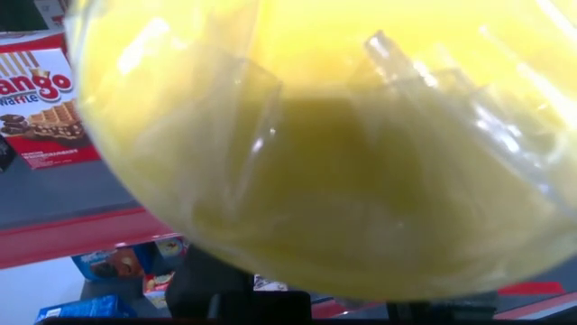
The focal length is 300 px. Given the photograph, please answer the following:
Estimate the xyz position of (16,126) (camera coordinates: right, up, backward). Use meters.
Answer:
(-0.266, 0.037, -0.284)

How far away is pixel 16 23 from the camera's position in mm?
371

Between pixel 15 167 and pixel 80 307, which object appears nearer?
pixel 15 167

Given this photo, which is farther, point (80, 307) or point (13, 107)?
point (80, 307)

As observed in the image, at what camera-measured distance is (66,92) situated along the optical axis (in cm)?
27.3

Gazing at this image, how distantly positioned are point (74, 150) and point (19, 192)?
0.222ft

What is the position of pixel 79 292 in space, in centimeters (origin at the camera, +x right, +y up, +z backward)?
(-44.9, -27.6, -62.4)

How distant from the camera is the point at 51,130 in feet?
0.964

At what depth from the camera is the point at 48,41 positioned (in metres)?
0.252

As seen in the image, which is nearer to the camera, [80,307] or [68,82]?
[68,82]

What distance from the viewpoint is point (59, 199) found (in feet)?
0.975

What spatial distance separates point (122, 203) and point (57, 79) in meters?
0.128

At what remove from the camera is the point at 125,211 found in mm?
293

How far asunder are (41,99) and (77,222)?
0.398ft

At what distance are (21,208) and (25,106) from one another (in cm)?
10.2

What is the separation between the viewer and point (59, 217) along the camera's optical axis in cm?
28.4

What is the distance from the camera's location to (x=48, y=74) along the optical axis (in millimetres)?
260

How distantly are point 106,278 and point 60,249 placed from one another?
406 millimetres

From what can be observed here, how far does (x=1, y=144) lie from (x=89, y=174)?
0.099 metres

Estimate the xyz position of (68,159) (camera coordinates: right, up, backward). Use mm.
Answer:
(-242, 6, -321)

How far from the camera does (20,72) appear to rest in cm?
25.4
